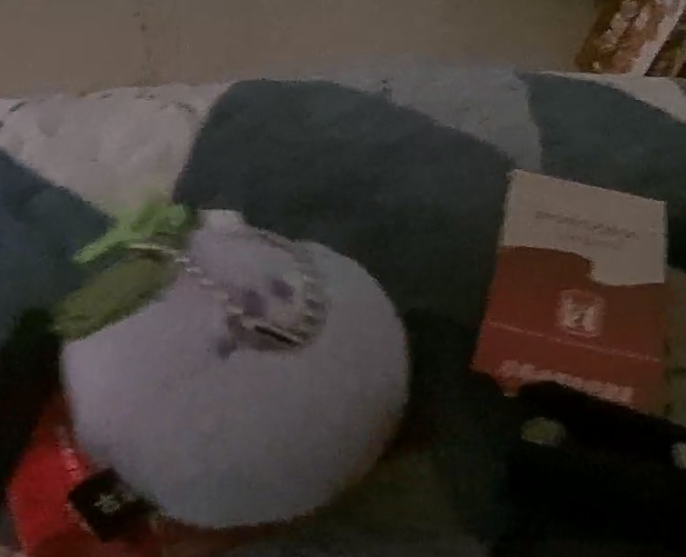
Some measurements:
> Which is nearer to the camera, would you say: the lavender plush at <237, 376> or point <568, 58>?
the lavender plush at <237, 376>
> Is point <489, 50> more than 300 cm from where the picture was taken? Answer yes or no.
no
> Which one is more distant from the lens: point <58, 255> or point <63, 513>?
point <58, 255>
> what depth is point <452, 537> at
~14.3 cm
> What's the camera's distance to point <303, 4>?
~109.6 cm
